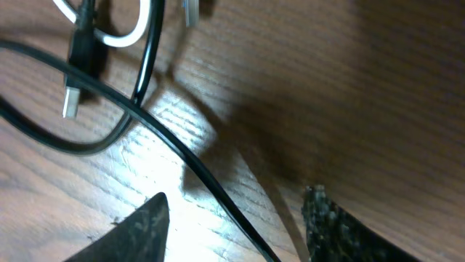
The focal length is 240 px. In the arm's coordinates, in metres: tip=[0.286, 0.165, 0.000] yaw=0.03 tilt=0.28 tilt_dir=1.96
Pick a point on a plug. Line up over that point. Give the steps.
Plug: at (80, 54)
Going straight down, the gripper lands at: (231, 206)
Gap right in the image ~ -0.060 m
Gap up in the image ~ 0.064 m
Image right, in the arm's axes = (cos(yaw), sin(yaw)) = (cos(0.03), sin(0.03)) = (1.000, 0.030)
Image up, in the arm's axes = (-sin(yaw), cos(yaw)) = (-0.030, 1.000)
Move = gap right * image right + gap up * image up = -0.060 * (1.000, 0.030) + 0.064 * (-0.030, 1.000) = (-0.062, 0.062) m
New position = tip + move = (0.286, 0.165) + (-0.062, 0.062) = (0.224, 0.227) m
Distance to move = sqrt((-0.062)**2 + 0.062**2) = 0.088 m
Lined up to begin with (within 0.02 m)? 0.088 >= 0.02, so no
